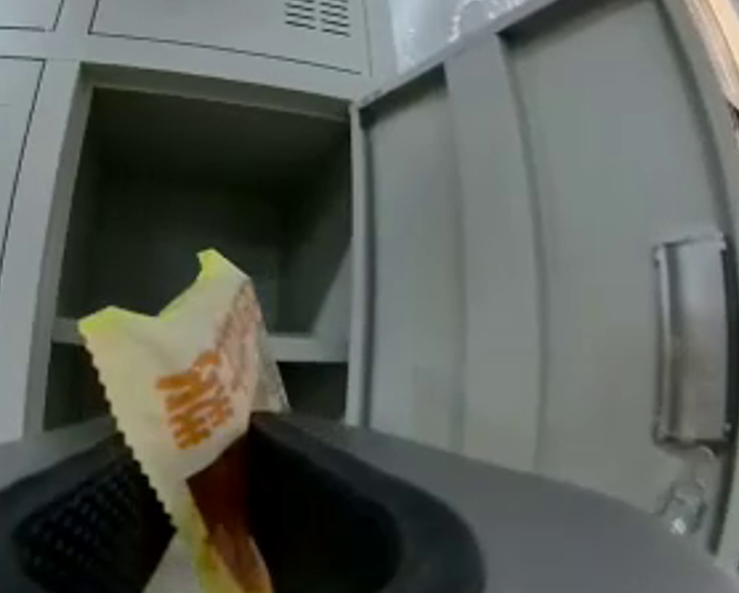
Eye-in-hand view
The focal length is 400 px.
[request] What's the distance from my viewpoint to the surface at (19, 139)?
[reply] Measured from the camera, the surface at (19, 139) is 20 cm away.
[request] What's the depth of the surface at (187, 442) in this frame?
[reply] The camera is separated from the surface at (187, 442) by 9 cm.
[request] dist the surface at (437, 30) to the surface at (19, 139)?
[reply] Straight-line distance, the surface at (437, 30) to the surface at (19, 139): 47 cm.
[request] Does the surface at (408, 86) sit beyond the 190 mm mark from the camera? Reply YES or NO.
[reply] YES.
